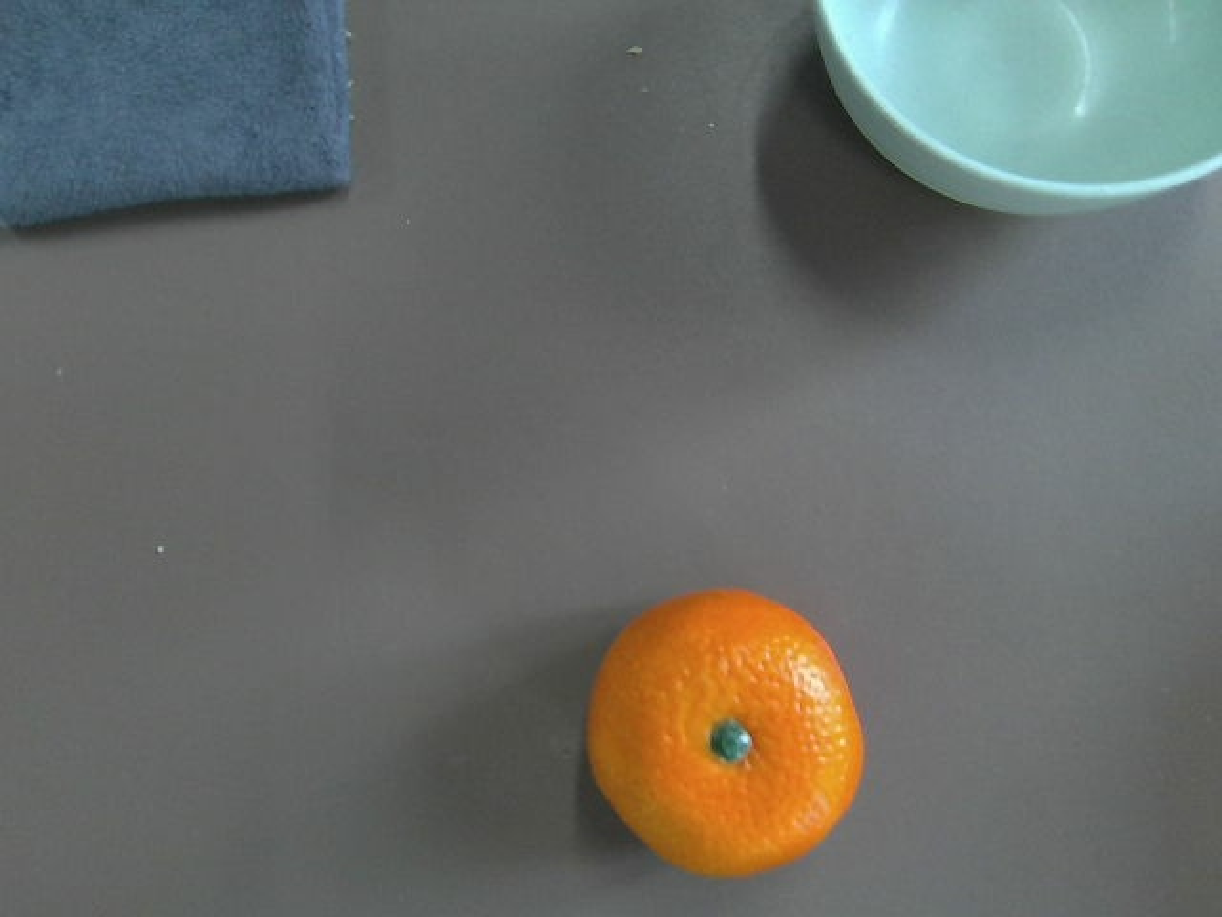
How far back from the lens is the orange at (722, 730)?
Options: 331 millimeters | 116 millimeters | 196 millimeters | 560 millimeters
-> 196 millimeters
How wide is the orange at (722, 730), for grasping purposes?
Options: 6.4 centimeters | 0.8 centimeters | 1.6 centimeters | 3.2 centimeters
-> 6.4 centimeters
